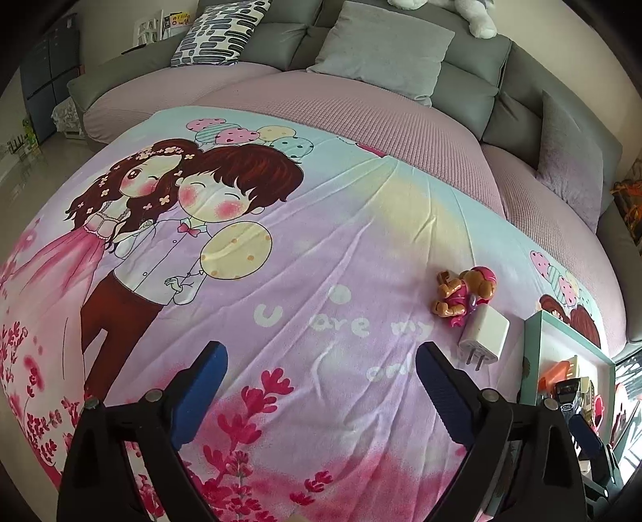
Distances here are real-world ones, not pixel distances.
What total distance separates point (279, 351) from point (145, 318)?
0.115 m

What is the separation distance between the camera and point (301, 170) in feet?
0.904

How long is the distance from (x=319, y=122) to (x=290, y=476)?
19.30 inches

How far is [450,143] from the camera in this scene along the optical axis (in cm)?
44.3

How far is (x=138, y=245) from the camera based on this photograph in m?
0.195

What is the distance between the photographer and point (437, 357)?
9.3cm

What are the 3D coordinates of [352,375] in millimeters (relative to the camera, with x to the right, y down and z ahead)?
(24, 73, 171)

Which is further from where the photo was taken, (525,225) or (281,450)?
(525,225)

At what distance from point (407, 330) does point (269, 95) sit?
21.48 inches

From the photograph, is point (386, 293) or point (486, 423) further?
point (386, 293)

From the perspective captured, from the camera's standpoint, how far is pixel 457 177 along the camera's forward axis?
37.8 cm

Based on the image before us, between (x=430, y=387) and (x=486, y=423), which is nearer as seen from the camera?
(x=486, y=423)

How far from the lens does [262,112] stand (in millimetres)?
395

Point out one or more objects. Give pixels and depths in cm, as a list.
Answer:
- white plug charger (484, 334): 17.8 cm

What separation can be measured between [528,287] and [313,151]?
1.144 ft

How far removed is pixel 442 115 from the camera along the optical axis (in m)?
0.587

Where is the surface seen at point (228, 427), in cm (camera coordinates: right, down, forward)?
(-6.1, 10.1, 13.5)

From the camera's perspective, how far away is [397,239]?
244 millimetres
